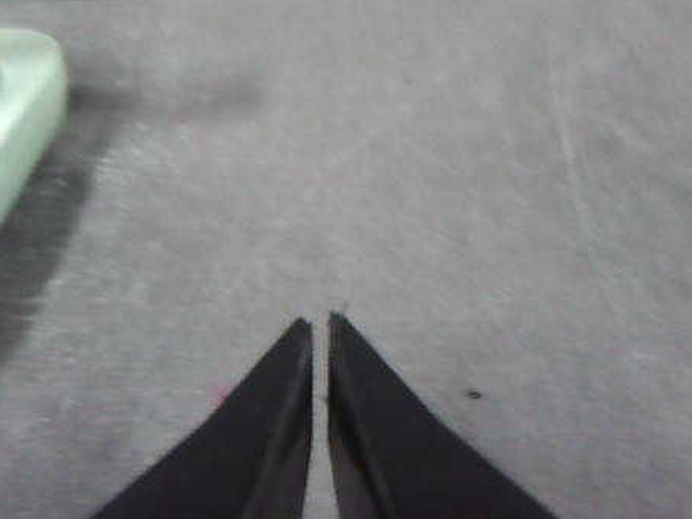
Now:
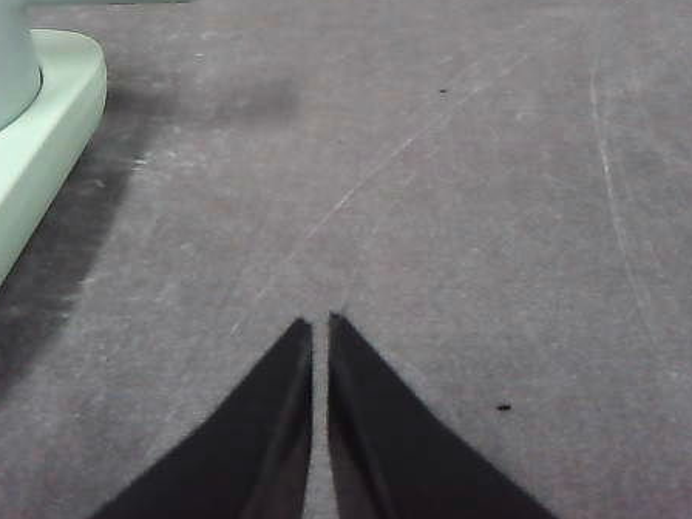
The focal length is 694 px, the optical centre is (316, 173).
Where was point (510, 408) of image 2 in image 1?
[481, 396]
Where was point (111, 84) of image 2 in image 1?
[73, 82]
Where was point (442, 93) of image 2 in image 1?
[407, 82]
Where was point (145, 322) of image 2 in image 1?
[113, 323]
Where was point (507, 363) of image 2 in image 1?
[477, 350]
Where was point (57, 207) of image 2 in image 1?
[20, 209]
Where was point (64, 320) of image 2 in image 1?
[30, 323]
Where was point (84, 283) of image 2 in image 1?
[49, 285]
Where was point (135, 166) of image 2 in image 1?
[98, 164]
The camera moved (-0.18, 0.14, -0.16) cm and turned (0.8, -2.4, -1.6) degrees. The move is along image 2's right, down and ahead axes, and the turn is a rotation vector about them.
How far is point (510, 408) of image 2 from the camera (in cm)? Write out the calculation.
In image 1: (481, 396)
Lens distortion: small
Corrected for the turn = (481, 396) rotated by (-0.8, 2.4, 1.6) degrees = (506, 414)
Parallax in y = 414 − 408 = 6 px, too small to triangulate
Depth ≈ 24.7 cm
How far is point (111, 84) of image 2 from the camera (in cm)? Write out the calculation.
In image 1: (73, 82)
Lens distortion: small
Corrected for the turn = (73, 82) rotated by (-0.8, 2.4, 1.6) degrees = (108, 87)
Parallax in x = 108 − 111 = -3 px, too small to triangulate
Depth ≈ 46.4 cm
